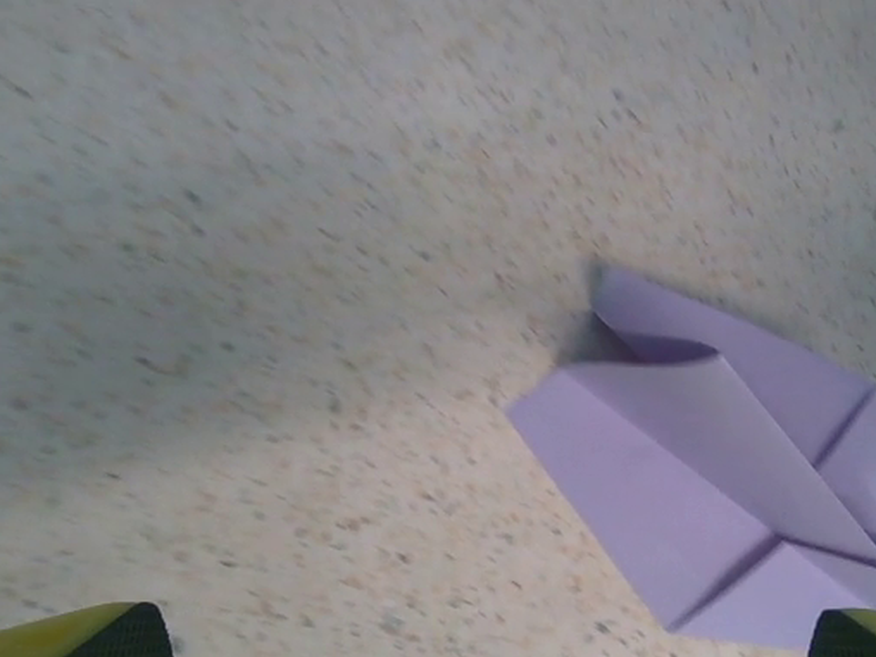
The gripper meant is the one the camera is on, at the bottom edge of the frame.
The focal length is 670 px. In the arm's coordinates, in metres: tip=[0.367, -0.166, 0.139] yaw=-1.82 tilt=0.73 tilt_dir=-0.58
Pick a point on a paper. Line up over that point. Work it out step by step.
Paper: pixel (728, 463)
Spot straight below the gripper: (376, 581)
Gap right in the image ≈ 0.131 m
Gap up in the image ≈ 0.043 m
Image right, in the arm's axes = (cos(yaw), sin(yaw)) = (cos(-1.82), sin(-1.82)) = (-0.247, -0.969)
Image up, in the arm's axes = (-sin(yaw), cos(yaw)) = (0.969, -0.247)
Move = gap right × image right + gap up × image up = 0.131 × (-0.247, -0.969) + 0.043 × (0.969, -0.247) = (0.009, -0.138) m
Goal = tip + move = (0.367, -0.166) + (0.009, -0.138) = (0.376, -0.304) m
Distance to move = √(0.009² + (-0.138)²) = 0.138 m
Already lined up (within 0.02 m)? 0.138 ≥ 0.02, so no
